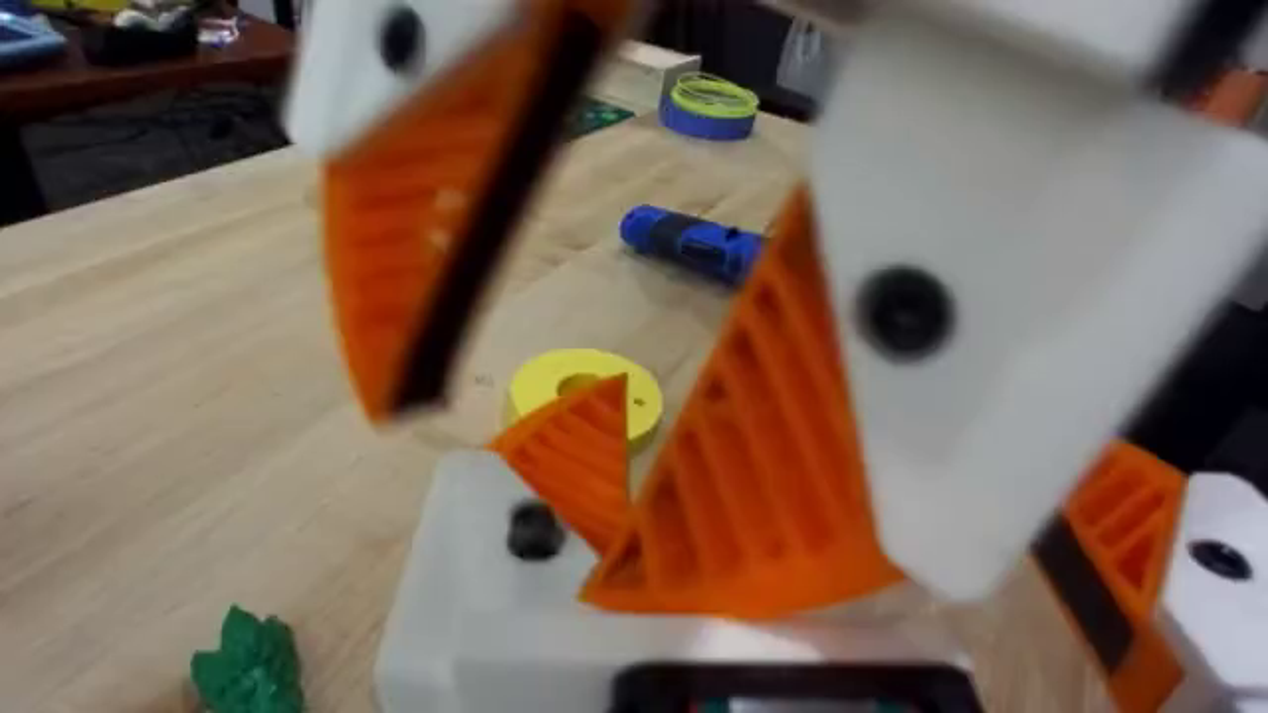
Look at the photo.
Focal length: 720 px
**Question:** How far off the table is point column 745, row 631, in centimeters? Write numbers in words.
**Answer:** Nineteen centimetres.

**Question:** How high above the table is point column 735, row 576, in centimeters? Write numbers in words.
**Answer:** Twenty centimetres.

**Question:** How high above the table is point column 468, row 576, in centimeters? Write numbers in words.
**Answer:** Eighteen centimetres.

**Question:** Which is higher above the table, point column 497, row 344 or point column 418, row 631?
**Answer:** Point column 418, row 631.

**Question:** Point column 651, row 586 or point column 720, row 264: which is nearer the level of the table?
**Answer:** Point column 720, row 264.

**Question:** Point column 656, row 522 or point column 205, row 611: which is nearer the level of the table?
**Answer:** Point column 205, row 611.

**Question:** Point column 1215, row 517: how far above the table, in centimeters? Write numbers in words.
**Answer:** Nineteen centimetres.

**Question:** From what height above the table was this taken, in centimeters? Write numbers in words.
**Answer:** Twenty-eight centimetres.

